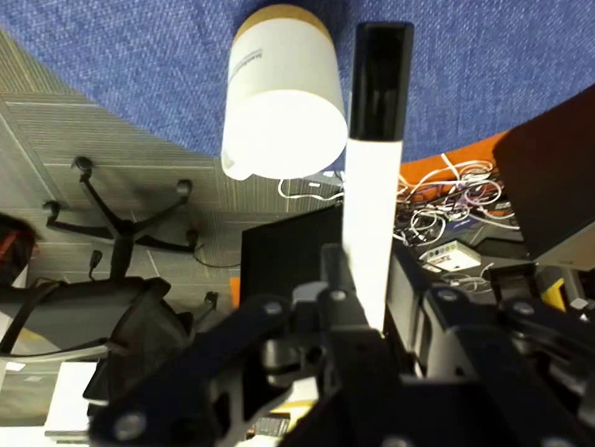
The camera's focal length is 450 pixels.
point (176, 38) depth estimate ... 0.371m
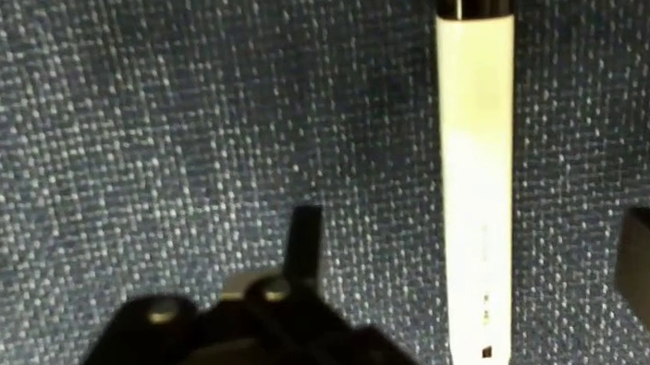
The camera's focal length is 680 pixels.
point (80, 121) depth estimate ... 0.172m
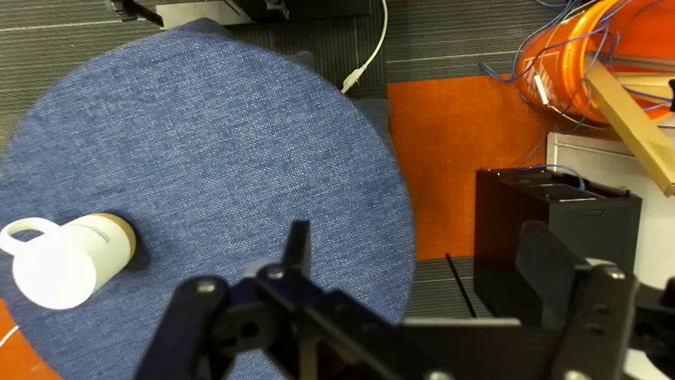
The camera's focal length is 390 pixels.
point (473, 269) depth estimate ... 1.490m
